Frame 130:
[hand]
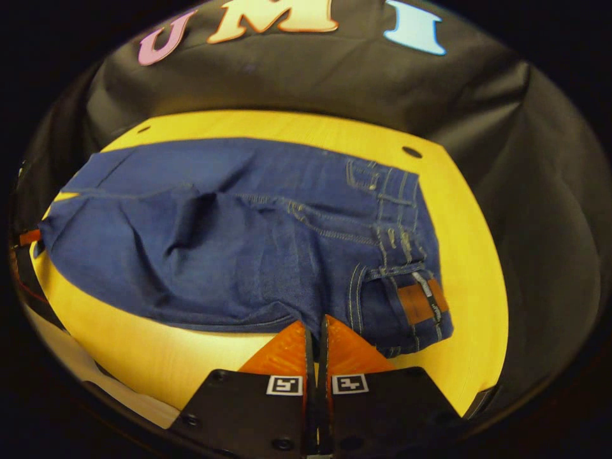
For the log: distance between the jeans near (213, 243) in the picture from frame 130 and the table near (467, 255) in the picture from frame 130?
35.2 centimetres or so.
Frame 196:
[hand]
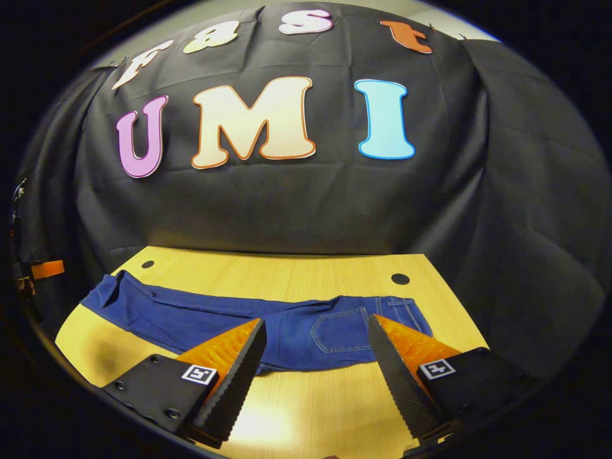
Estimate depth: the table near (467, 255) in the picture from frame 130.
Maybe 24.4 centimetres.
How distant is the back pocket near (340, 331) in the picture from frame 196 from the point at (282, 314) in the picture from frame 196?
Best guess: 12.6 centimetres.
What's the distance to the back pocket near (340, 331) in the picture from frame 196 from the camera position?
About 34.9 centimetres from the camera.
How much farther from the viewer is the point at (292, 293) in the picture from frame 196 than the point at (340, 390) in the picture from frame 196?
Around 24.1 centimetres, I think.
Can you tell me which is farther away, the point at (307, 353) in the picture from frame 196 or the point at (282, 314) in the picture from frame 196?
I think the point at (282, 314) in the picture from frame 196.
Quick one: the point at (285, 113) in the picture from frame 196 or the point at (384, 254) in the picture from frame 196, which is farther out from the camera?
The point at (384, 254) in the picture from frame 196 is the more distant one.
